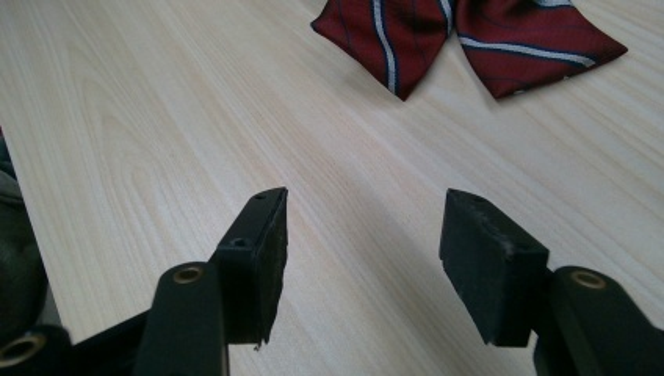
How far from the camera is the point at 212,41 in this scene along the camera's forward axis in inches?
8.73

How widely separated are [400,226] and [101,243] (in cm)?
16.4

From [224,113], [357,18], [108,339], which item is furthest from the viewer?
[224,113]

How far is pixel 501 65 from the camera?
165 millimetres

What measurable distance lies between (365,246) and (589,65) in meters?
0.135

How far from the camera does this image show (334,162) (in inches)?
6.86

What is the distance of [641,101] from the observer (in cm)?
15.4

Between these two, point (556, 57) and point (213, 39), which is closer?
point (556, 57)

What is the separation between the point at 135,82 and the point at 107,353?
0.696ft

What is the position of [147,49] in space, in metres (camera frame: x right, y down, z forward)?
(-0.126, -0.096, 0.233)

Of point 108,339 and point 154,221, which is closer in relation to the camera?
point 108,339

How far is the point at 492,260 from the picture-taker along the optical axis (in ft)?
0.239

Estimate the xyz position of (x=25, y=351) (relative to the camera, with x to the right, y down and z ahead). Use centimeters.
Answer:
(-4.8, 2.6, 5.3)

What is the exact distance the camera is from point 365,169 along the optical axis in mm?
169

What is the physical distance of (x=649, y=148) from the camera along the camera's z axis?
0.479 feet

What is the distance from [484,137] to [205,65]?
0.562 ft

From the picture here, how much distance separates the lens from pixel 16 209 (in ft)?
0.944
